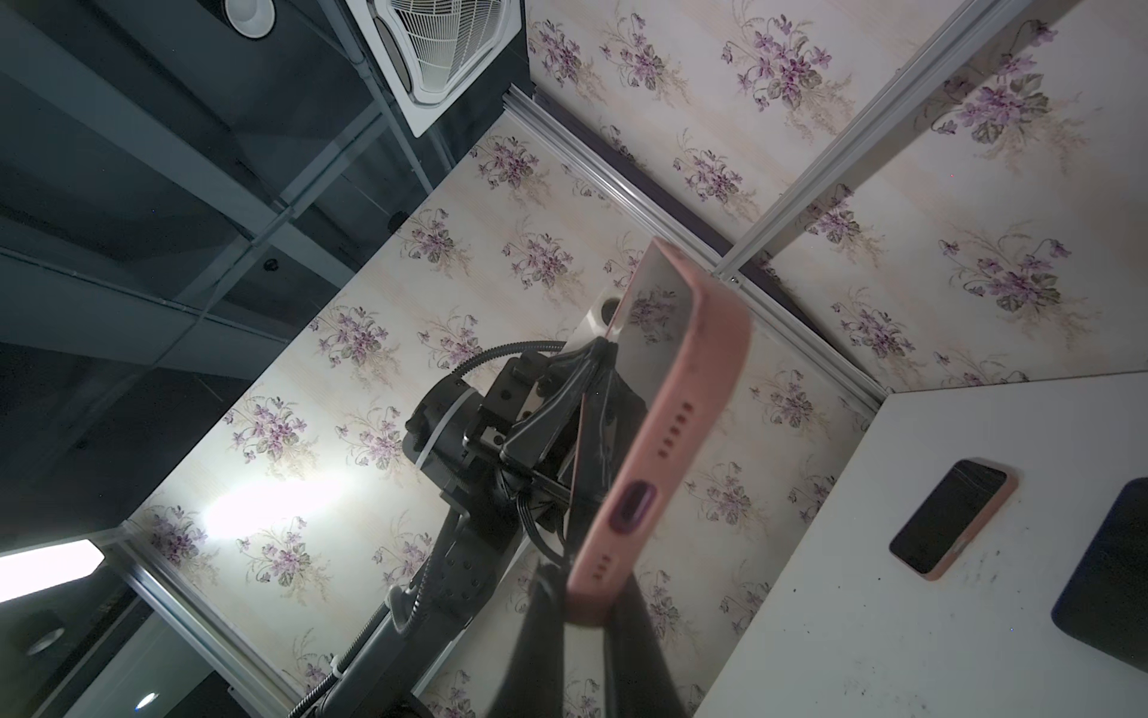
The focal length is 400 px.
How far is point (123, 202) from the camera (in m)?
1.950
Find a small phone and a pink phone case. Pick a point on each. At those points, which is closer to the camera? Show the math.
Small phone: at (974, 487), depth ≈ 48.3 cm
Pink phone case: at (603, 574), depth ≈ 7.6 cm
Depths: 7.6 < 48.3
Closer to the camera: pink phone case
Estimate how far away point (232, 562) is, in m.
0.693
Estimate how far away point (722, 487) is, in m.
0.778
